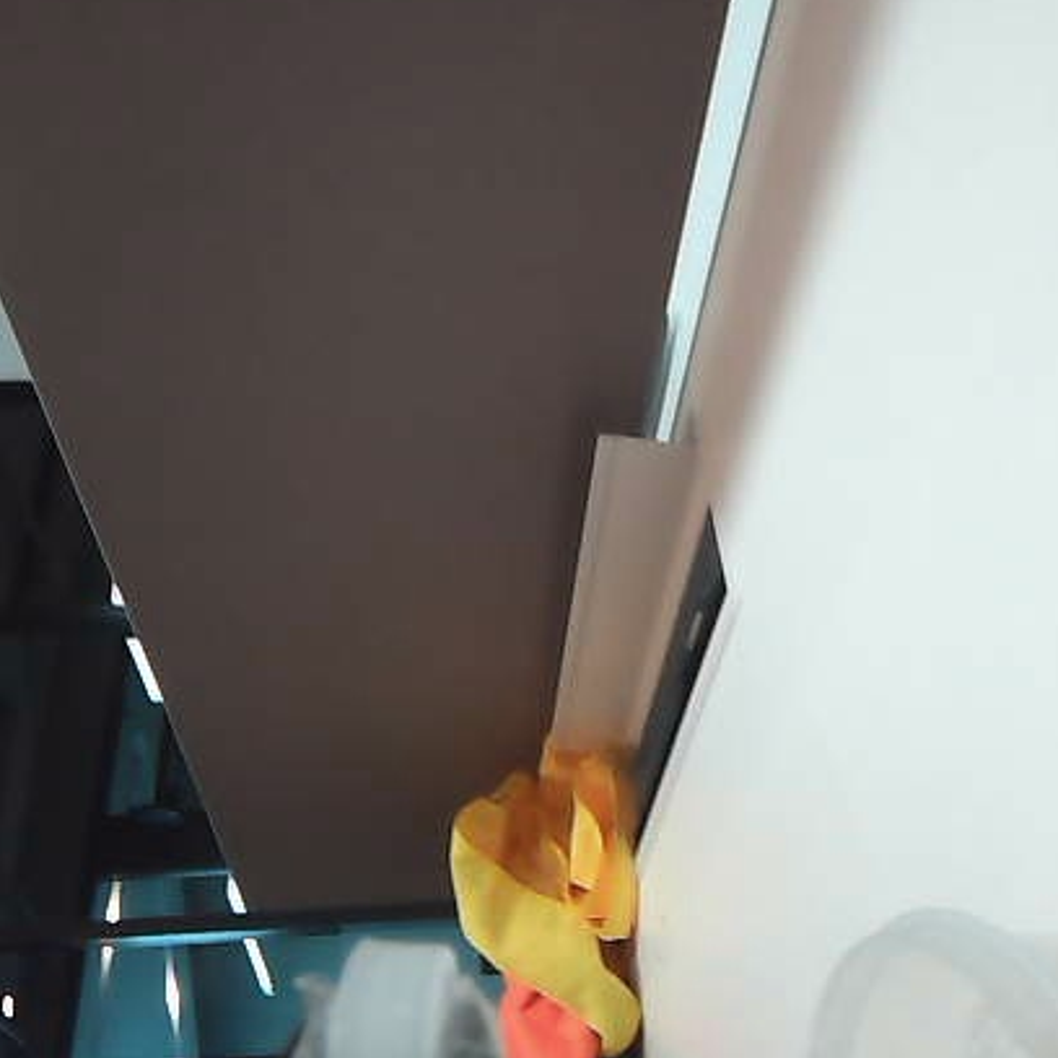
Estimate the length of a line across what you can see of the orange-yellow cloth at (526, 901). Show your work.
Real size ≈ 13.4 cm
Edges: (458, 903), (634, 900)
Size in pixels = √((634 − 458)² + (903 − 900)²) = 176 px
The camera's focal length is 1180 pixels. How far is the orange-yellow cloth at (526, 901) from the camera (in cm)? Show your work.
Depth = focal length × real size / size in pixels = 1180 × 13.4 / 176 = 89.8 cm
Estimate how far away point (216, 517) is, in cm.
69.1
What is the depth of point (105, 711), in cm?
519.8
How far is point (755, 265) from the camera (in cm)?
51.4
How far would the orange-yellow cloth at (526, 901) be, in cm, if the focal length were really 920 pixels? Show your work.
Depth = focal length × real size / size in pixels = 920 × 13.4 / 176 = 70.0 cm
